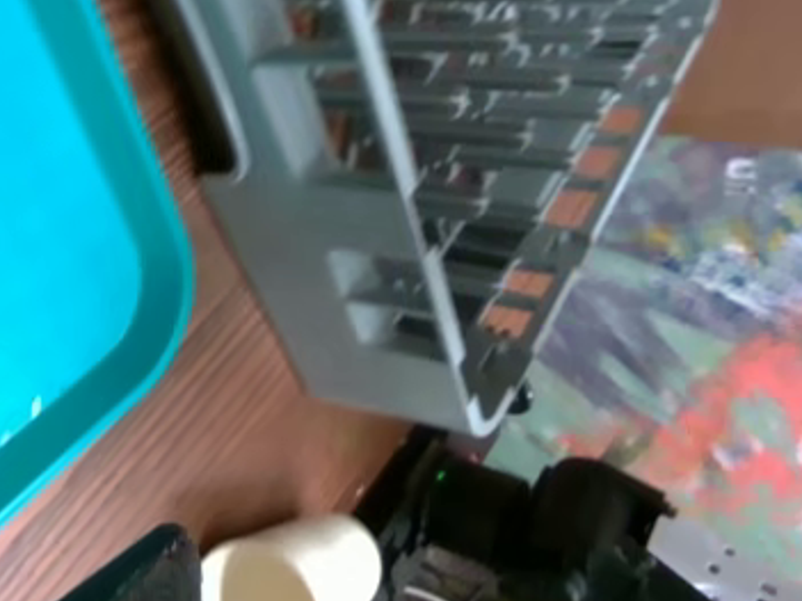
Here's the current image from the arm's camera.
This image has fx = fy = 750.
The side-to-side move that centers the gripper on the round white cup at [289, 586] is 5.0 centimetres to the left.
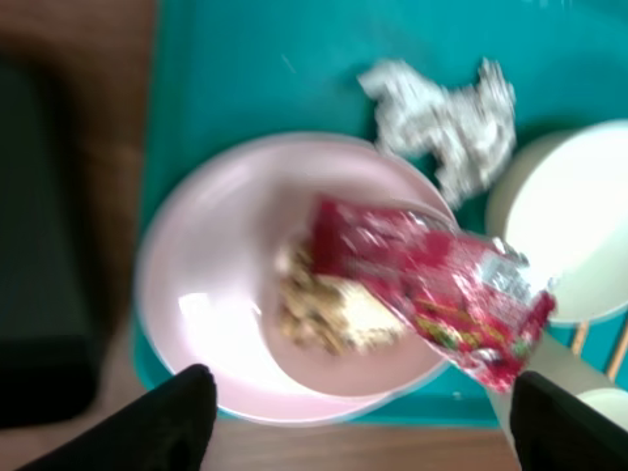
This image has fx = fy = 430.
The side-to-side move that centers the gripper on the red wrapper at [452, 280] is 4.5 centimetres to the right.
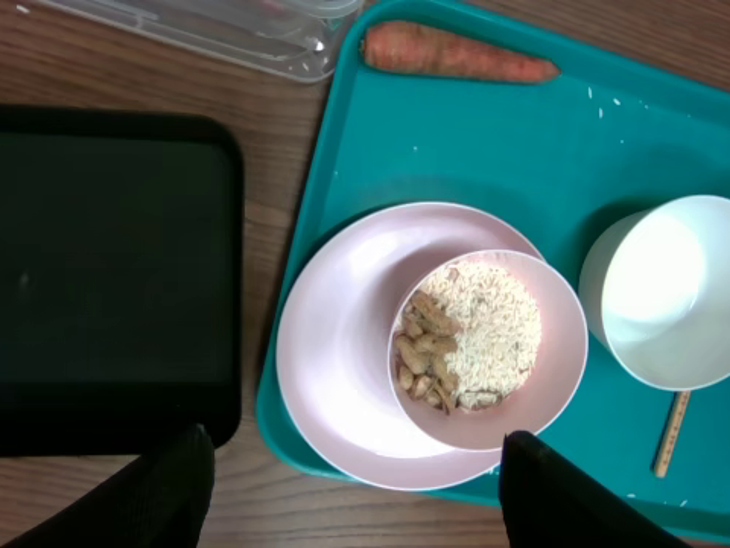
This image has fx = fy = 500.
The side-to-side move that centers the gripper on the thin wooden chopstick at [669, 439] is 22.8 centimetres to the right.
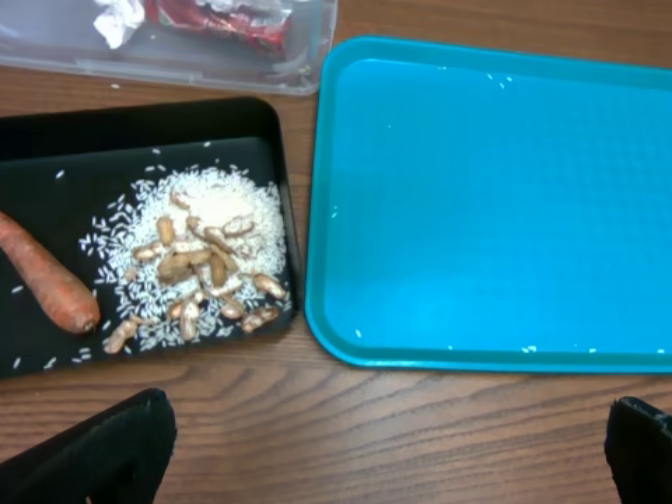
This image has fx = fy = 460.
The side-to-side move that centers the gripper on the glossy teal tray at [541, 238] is 12.8 centimetres to the right.
